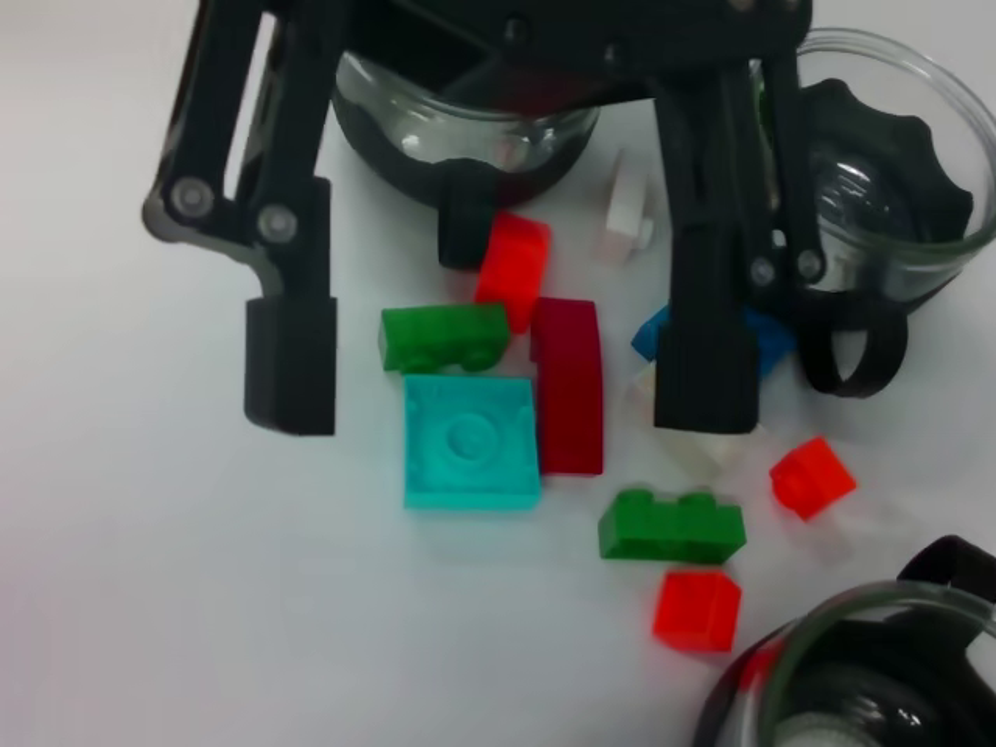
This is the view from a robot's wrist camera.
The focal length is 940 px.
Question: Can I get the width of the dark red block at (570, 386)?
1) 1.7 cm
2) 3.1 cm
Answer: 1

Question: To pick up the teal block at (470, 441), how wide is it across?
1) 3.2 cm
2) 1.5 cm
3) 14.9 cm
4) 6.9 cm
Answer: 1

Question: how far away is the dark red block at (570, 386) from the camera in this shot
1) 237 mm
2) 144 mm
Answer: 1

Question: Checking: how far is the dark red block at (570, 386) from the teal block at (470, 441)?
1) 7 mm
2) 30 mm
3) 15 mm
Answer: 2

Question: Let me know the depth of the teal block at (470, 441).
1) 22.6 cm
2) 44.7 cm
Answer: 1

